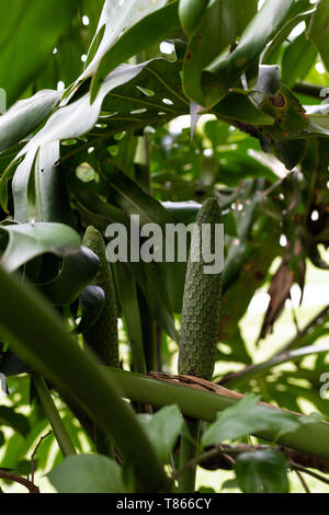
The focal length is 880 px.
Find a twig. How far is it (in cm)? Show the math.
Position in the image: (34, 455)
Opposite edges: (31, 479), (49, 431)
Span in pixels = sqrt((49 - 31)^2 + (479 - 431)^2) = 51 px
Actual span: about 6.7 cm
Depth = focal length * actual span / span in pixels = 880 * 6.7 / 51 = 115.6 cm
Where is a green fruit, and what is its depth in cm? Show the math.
Position in the image: (201, 306)
Opposite edges: (196, 376), (210, 198)
Span in pixels = sqrt((210 - 196)^2 + (376 - 198)^2) = 179 px
Actual span: about 22.6 cm
Depth = focal length * actual span / span in pixels = 880 * 22.6 / 179 = 111.1 cm
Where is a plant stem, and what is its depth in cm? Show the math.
Position in the image: (54, 416)
Opposite edges: (35, 374), (69, 455)
Span in pixels = sqrt((69 - 35)^2 + (455 - 374)^2) = 88 px
Actual span: about 10.8 cm
Depth = focal length * actual span / span in pixels = 880 * 10.8 / 88 = 108.0 cm
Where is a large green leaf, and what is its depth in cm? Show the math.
Position in the image: (80, 111)
Opposite edges: (22, 152), (146, 63)
Span in pixels = sqrt((146 - 22)^2 + (152 - 63)^2) = 153 px
Actual span: about 16.9 cm
Depth = focal length * actual span / span in pixels = 880 * 16.9 / 153 = 97.2 cm
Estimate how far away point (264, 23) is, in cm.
87.9
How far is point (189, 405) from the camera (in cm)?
97.9
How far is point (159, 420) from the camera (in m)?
0.768
